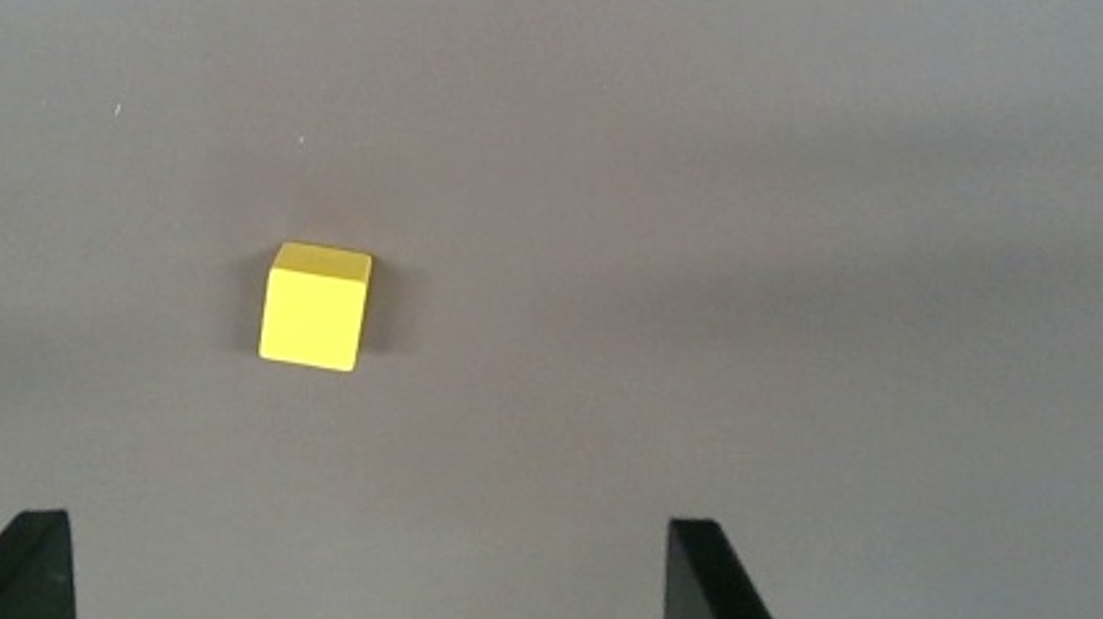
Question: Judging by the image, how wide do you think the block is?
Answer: About 1.8 inches

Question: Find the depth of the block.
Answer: About 19.8 inches

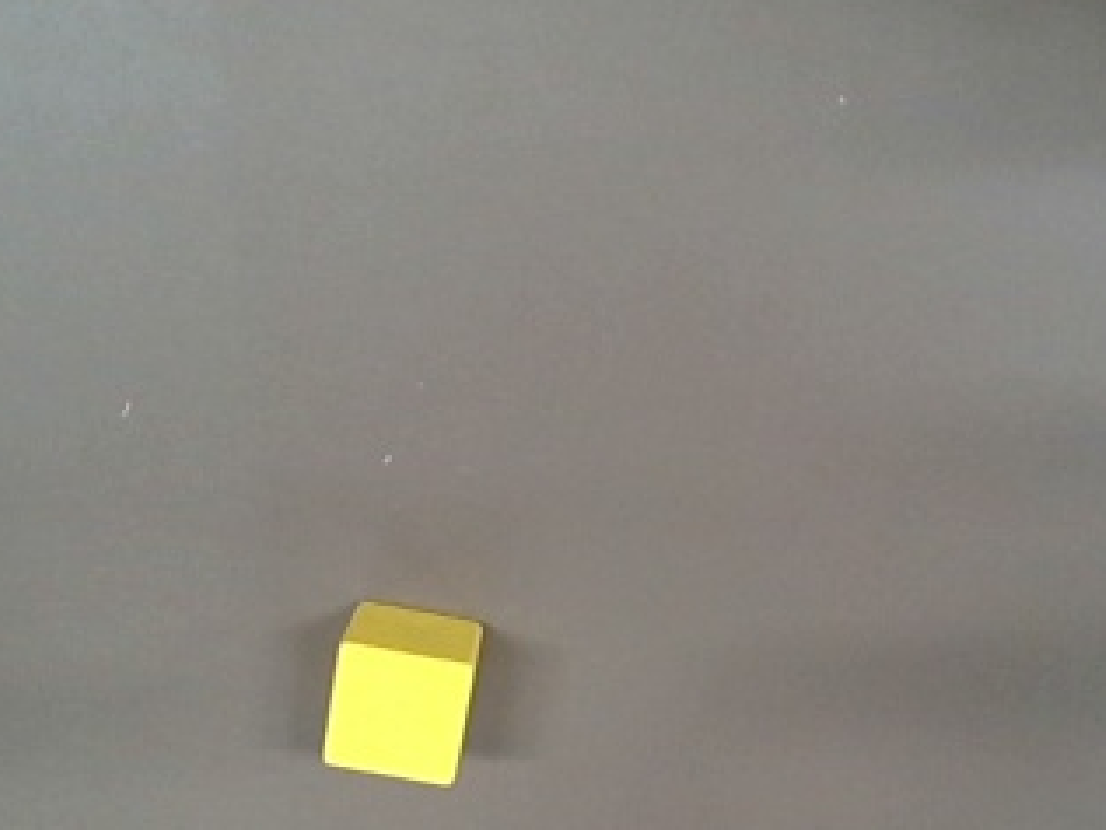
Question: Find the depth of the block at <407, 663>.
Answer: About 18.9 inches

